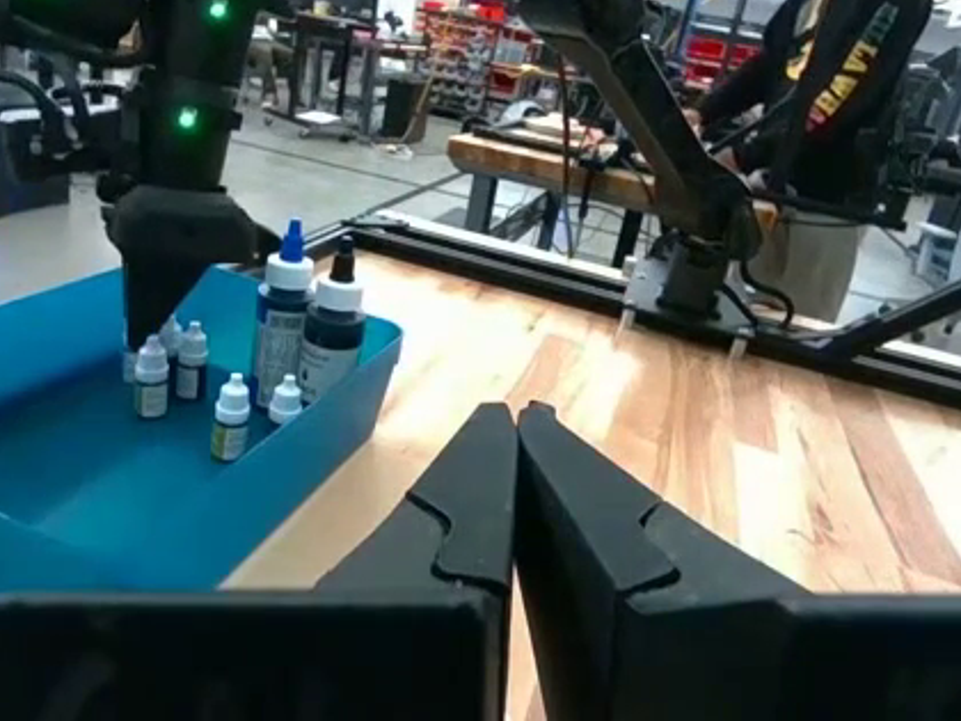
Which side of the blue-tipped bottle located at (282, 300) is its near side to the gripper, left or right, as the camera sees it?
right
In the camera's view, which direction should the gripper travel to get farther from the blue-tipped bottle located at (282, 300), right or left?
right
